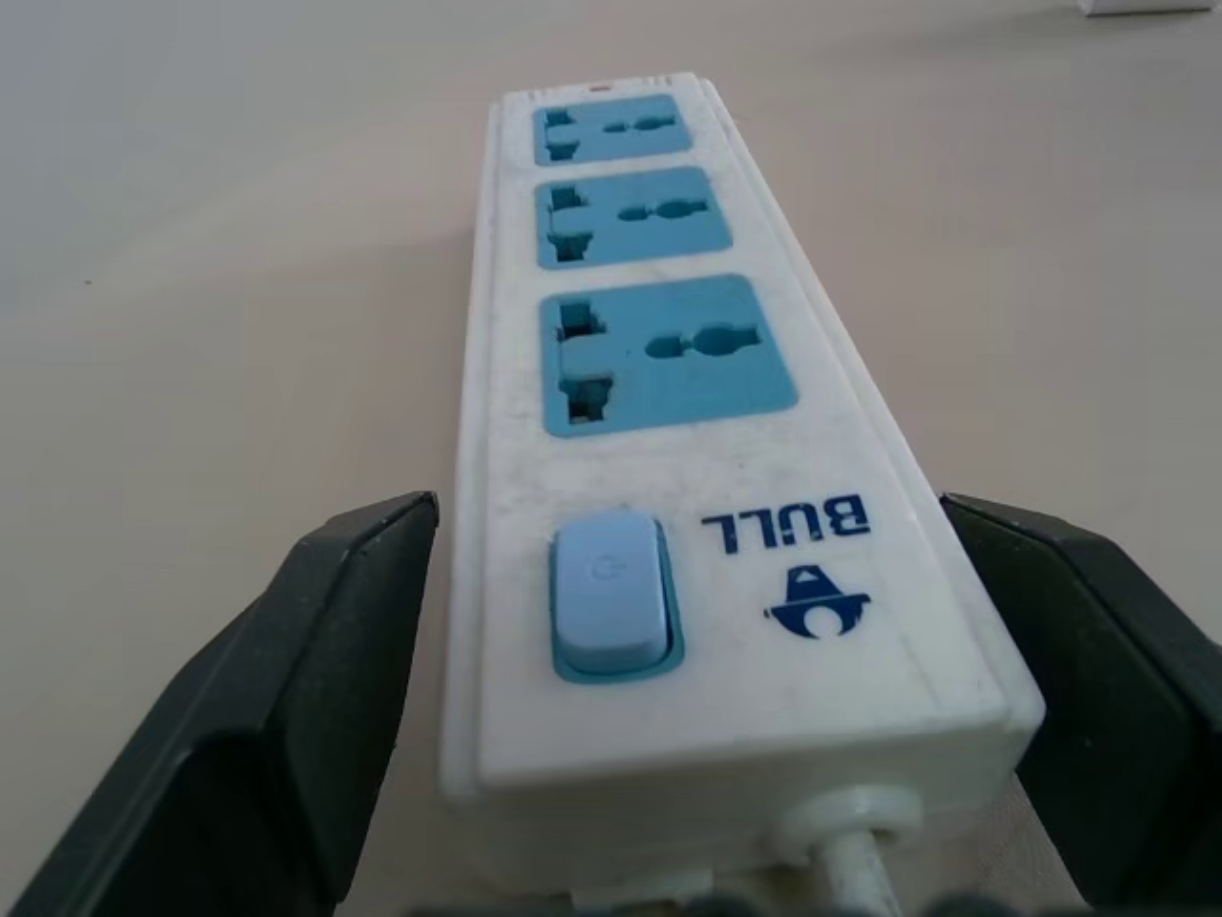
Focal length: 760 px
Give your best guess for how wide the light blue switch at 608,562 is. In millimetres, please.
About 11 mm.
Distance from the power strip at 732,650 to the light blue switch at 608,562 (millimetres)?
About 15 mm.
